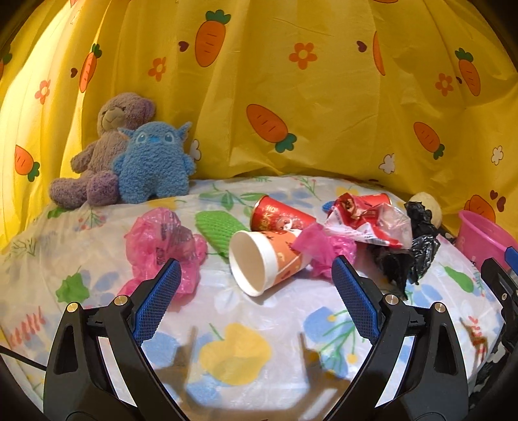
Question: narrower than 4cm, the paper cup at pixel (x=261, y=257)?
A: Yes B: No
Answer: B: No

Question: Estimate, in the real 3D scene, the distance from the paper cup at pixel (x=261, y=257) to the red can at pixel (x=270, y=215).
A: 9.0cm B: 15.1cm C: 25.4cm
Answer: A: 9.0cm

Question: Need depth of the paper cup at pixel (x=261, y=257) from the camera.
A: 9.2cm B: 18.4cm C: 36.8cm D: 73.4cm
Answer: B: 18.4cm

